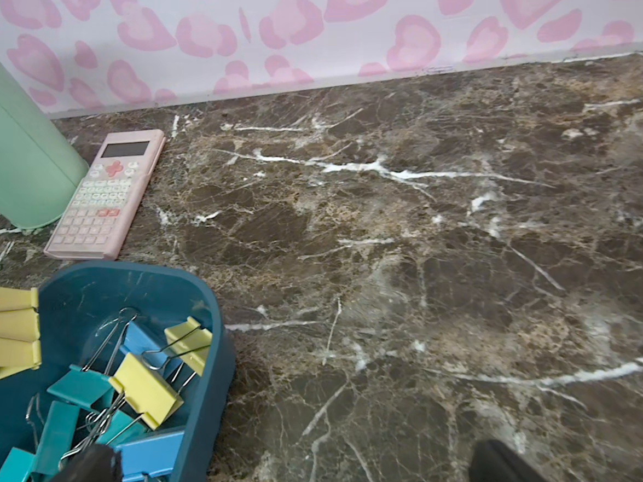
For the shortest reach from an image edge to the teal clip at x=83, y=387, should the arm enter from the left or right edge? left
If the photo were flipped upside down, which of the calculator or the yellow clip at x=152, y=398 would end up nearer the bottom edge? the calculator
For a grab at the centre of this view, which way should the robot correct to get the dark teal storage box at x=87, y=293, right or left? left
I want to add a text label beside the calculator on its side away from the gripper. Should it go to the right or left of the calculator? left
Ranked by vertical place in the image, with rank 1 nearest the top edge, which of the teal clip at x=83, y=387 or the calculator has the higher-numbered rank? the teal clip
